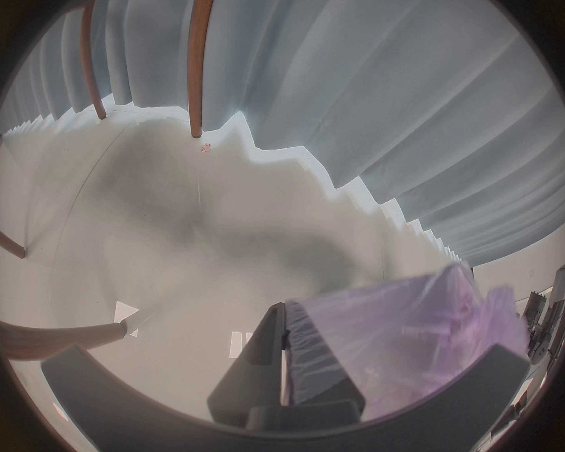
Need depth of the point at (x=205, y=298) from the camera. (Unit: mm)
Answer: Approx. 220 millimeters
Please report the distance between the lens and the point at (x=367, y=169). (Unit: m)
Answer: Approx. 0.399 meters
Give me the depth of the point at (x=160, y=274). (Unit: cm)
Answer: Approx. 20.2 centimeters
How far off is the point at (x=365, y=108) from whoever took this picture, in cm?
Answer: Approx. 22.0 centimeters
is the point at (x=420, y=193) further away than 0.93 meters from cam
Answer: No
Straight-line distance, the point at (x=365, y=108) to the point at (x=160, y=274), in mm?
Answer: Approx. 466 millimeters
